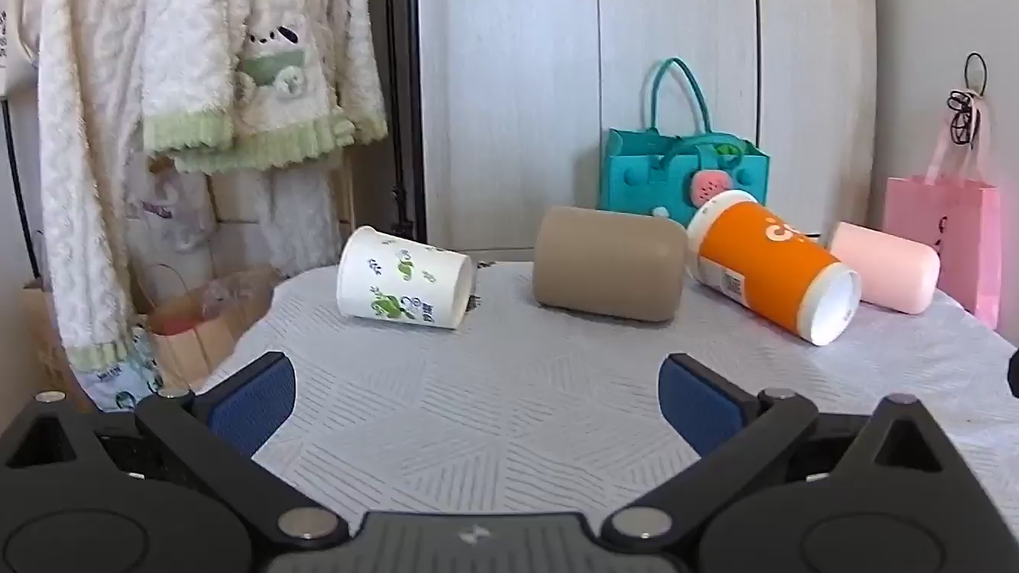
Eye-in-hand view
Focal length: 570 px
Does a tool sliding straight from the tan cup @ (618, 265) to the white paper cup @ (389, 279) move toward the image's right edge?
Answer: No.
Bucketing x into two bins where bin 0 is the right half, which does the pink cup @ (897, 268) fall in, column 0 or column 1?
Answer: Column 0.
Pushing the orange cup @ (740, 251) away from the white paper cup @ (389, 279): left or right, camera view?
Answer: Right.
Which side edge, right or left, would the orange cup @ (740, 251) leave the frame through if it took the longest horizontal path out?
Answer: Left.
